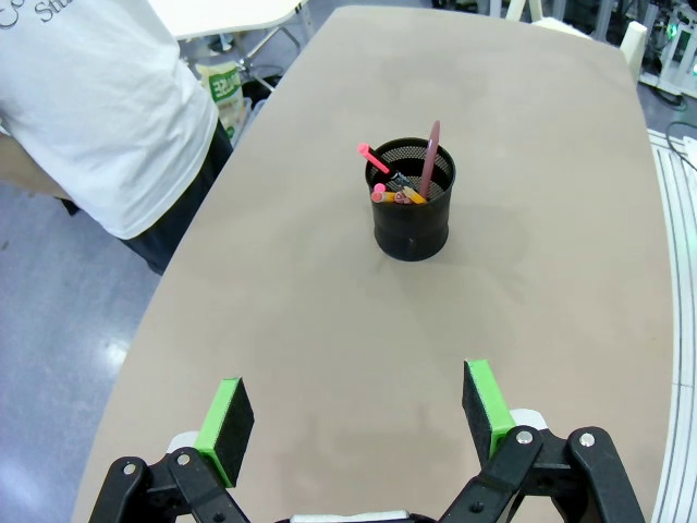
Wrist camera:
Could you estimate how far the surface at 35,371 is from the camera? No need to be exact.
From the viewpoint of this photo, the surface at 35,371 is 150 cm away.
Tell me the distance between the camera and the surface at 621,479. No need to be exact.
The camera's distance to the surface at 621,479 comes out to 7 cm.
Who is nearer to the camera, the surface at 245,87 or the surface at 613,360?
Measured from the camera, the closer of the surface at 245,87 and the surface at 613,360 is the surface at 613,360.
